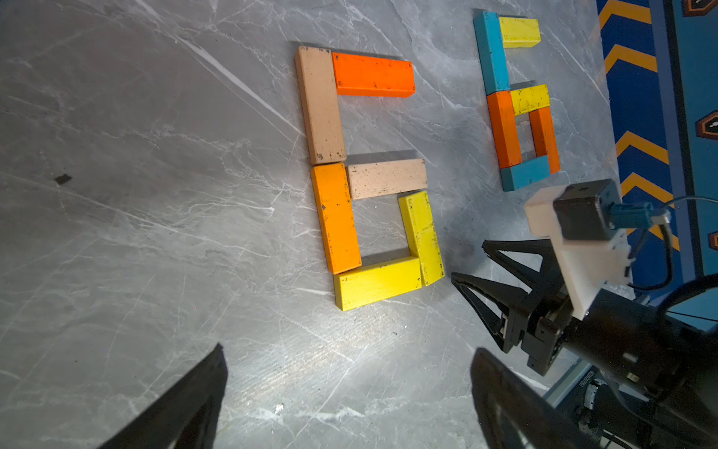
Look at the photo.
Find the distance between the short-looking yellow block at pixel (519,30) and the camera. Report lengths in centimeters. Answer: 33.7
From where this photo was taken, how far away is the yellow side block at pixel (370,284)? Report lengths in centimeters. Answer: 22.9
Looking at the picture, what's the actual width of the yellow side block at pixel (370,284)? Report lengths in centimeters. Answer: 3.2
